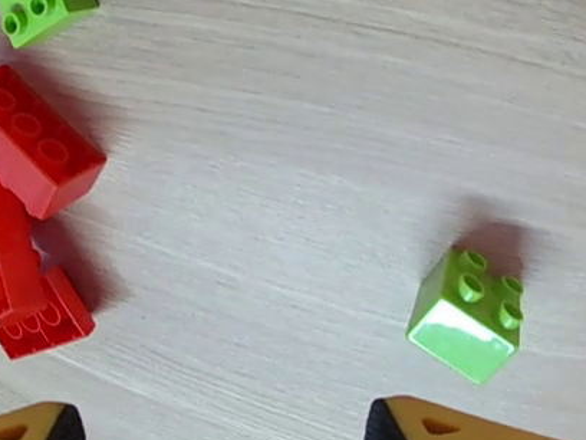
Operator: Would sliding the red lego located at [10, 128] leftward in the image start closing the horizontal gap to the green lego located at [466, 319]?
(a) no (b) yes
Robot: (a)
Operator: With the gripper at the image centre, which of its sides is less likely to bump the green lego located at [466, 319], right or left?
(a) left (b) right
Robot: (a)
Operator: If this image were rotated 180 degrees, which side of the gripper would the red lego located at [10, 128] be on, left or right?
(a) left (b) right
Robot: (b)
